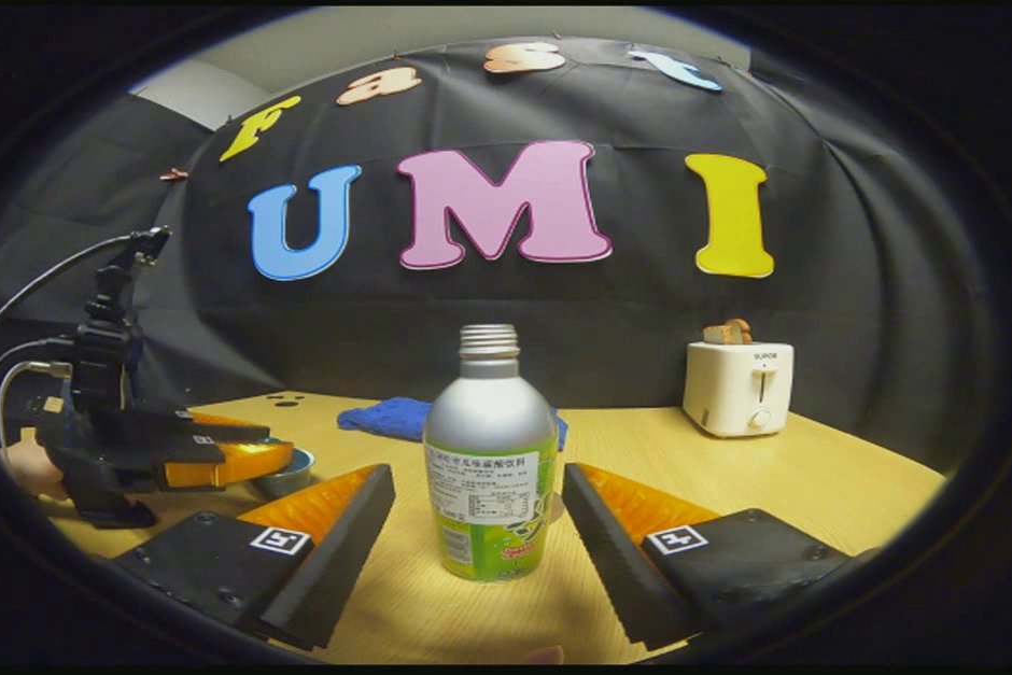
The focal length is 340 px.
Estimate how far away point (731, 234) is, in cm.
45.5
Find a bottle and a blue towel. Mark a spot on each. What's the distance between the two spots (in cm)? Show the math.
Bottle: pixel (489, 423), depth ≈ 14.2 cm
Blue towel: pixel (393, 418), depth ≈ 48.3 cm
Difference across the image ≈ 15.5 cm
Depth difference = 48.3 − 14.2 = 34.1 cm
Straight-line distance = √(difference across the image² + depth difference²) = √(15.5² + 34.1²) = 37.5 cm
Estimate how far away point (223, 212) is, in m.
0.596
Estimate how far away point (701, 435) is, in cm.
38.5
